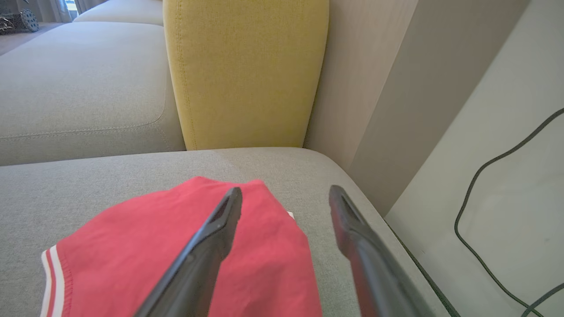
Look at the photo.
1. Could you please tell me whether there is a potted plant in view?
No, there isn't.
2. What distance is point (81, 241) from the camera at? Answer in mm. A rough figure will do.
170 millimeters.
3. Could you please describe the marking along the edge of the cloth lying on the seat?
White stripes
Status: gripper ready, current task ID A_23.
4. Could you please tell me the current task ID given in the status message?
The current task ID is A_23.
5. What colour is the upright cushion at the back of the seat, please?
The upright cushion is yellow.
